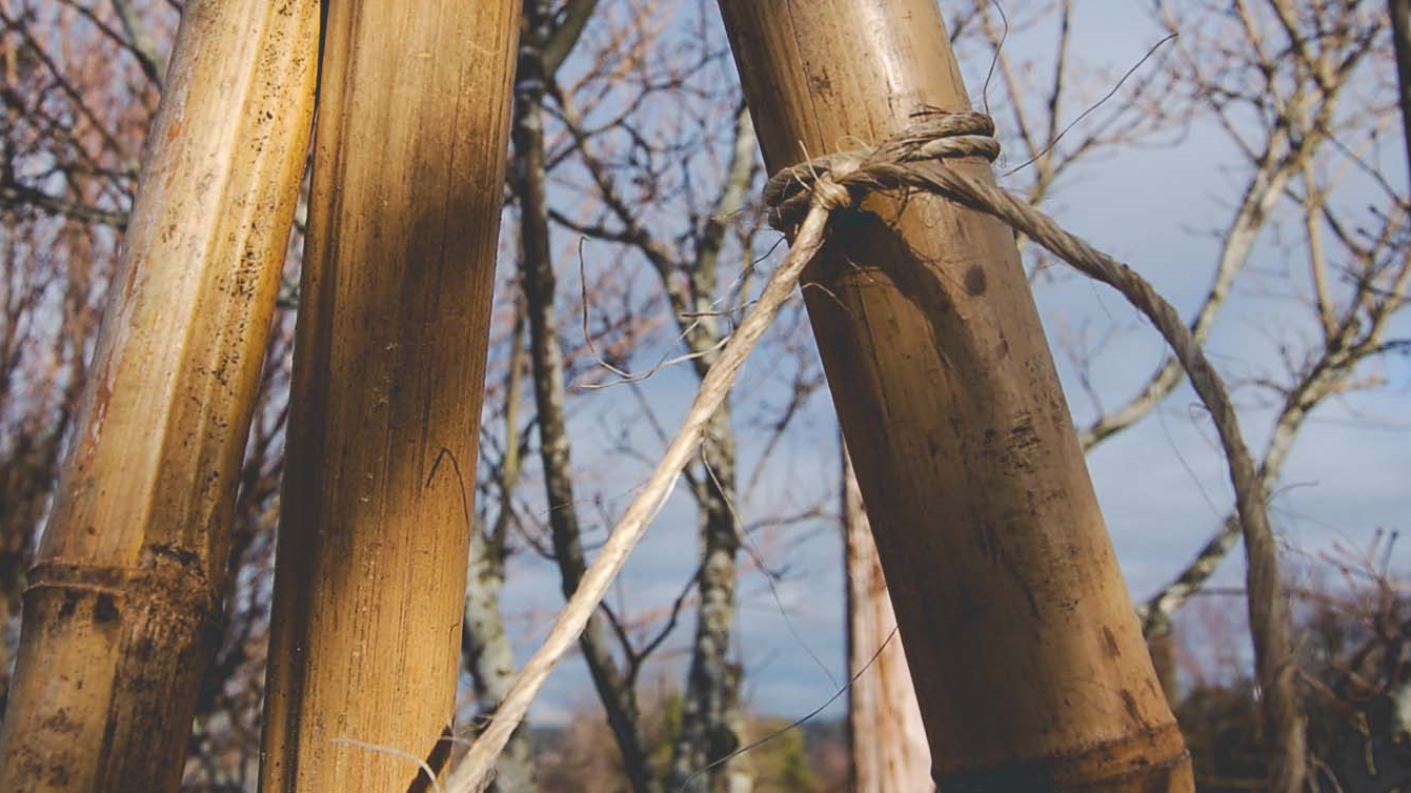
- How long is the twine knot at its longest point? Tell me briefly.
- The span of the twine knot along its longest direction is 8.5 centimeters.
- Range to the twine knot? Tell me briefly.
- The twine knot sits 64.3 centimeters from the camera.
